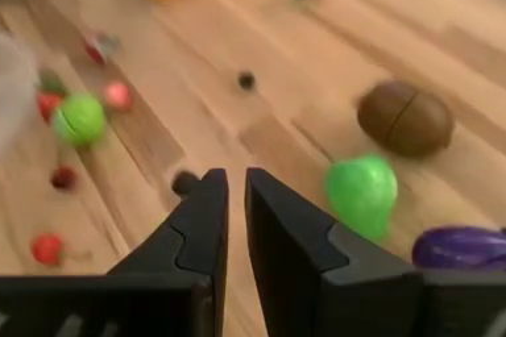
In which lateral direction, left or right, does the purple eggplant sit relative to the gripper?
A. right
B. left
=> A.
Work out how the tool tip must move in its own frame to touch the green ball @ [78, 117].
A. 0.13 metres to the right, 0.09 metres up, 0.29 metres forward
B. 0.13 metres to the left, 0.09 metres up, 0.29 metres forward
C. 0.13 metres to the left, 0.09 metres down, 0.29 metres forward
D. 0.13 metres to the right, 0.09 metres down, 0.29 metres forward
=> C.
